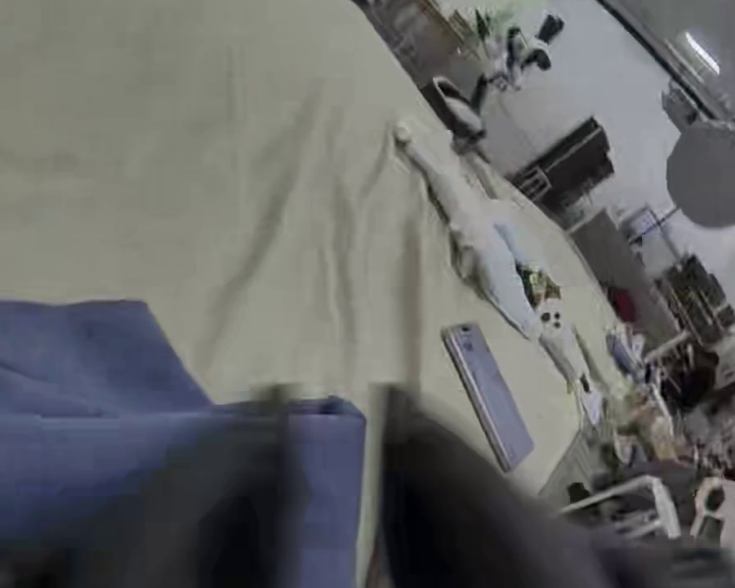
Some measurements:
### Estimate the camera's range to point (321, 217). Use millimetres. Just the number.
380

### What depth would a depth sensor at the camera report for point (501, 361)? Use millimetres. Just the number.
518

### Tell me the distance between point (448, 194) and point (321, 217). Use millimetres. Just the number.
285

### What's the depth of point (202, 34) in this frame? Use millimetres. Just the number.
368

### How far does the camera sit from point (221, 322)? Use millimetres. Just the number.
248

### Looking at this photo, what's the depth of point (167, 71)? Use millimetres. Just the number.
302

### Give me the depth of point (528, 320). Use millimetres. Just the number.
642

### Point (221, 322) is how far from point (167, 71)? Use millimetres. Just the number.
205

